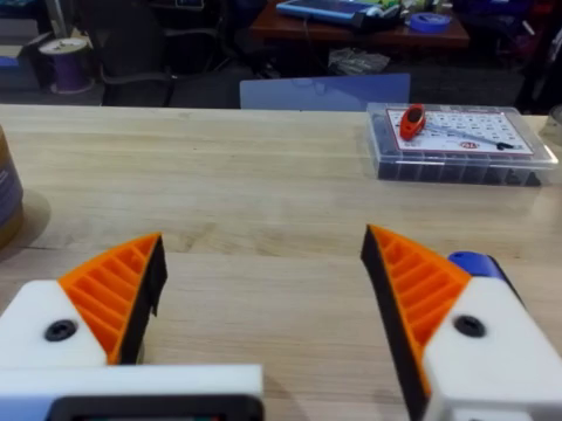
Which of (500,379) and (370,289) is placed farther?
(370,289)

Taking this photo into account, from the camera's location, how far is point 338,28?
1349 millimetres

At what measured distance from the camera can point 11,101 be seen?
2434mm

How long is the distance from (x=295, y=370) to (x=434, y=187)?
0.942 feet

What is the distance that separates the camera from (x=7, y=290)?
0.363m

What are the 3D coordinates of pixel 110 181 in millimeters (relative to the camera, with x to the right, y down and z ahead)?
(-201, -34, 494)

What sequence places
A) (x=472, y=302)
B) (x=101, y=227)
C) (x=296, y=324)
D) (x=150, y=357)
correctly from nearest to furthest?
(x=472, y=302), (x=150, y=357), (x=296, y=324), (x=101, y=227)

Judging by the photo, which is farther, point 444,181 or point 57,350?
point 444,181

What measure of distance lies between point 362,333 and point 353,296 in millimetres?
37

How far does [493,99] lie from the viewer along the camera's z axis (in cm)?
270.3

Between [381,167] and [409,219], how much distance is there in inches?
3.12

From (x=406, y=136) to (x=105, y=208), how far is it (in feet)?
1.152

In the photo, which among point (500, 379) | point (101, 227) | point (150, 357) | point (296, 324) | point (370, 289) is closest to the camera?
point (500, 379)

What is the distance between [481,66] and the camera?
3171 millimetres

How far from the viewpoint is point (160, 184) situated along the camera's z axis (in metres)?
0.492

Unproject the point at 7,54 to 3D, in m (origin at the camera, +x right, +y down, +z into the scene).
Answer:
(-1.634, -0.936, 2.457)

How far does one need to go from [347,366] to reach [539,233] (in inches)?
10.26

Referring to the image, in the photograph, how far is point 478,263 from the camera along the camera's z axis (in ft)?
1.180

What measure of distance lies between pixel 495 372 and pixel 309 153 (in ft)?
1.513

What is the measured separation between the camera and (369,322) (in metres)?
0.352

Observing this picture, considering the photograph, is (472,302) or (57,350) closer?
(57,350)

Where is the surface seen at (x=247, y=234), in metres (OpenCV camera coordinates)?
(-0.034, 0.024, 0.430)

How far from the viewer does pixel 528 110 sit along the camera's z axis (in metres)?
2.388
